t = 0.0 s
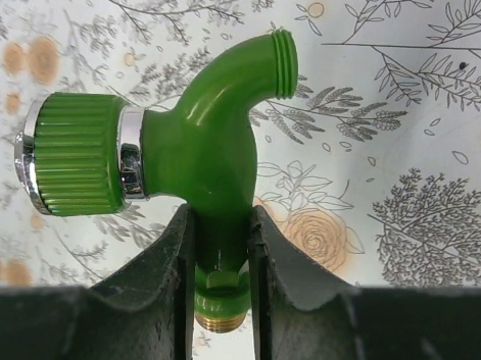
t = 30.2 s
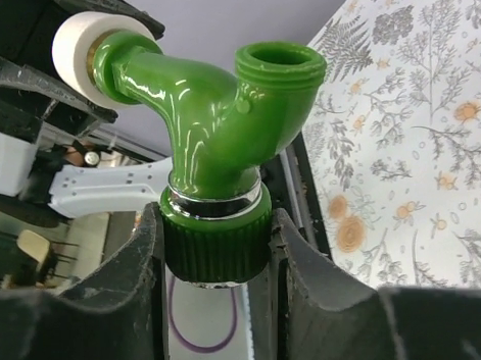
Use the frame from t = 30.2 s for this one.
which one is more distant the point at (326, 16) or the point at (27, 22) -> point at (326, 16)
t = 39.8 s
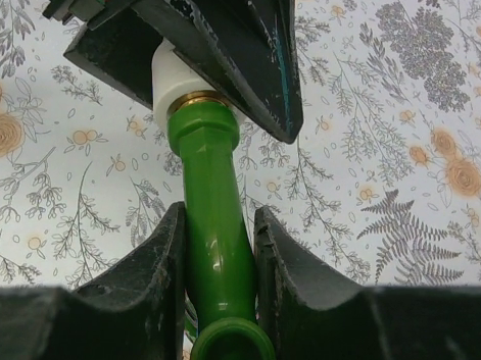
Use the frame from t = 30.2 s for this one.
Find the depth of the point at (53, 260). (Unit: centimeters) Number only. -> 454.1
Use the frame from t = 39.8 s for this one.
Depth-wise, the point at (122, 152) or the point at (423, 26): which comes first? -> point at (122, 152)
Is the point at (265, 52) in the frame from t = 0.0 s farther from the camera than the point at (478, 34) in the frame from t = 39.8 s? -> No
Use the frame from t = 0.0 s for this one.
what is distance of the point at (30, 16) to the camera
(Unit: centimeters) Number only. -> 32.1
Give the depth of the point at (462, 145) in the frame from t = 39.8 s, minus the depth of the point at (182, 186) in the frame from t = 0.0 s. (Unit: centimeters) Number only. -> 31.8
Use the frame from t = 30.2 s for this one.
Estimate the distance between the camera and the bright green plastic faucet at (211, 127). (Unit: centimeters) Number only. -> 10.6
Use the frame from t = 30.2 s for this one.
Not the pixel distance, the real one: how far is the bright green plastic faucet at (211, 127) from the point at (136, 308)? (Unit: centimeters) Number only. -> 5.1
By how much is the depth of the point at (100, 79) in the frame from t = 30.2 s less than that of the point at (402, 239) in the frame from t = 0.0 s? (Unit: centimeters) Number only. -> 6.3
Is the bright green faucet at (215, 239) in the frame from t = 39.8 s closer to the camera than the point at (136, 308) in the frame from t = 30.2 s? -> No
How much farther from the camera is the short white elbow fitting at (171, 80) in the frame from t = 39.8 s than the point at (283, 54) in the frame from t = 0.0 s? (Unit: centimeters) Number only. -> 3.5
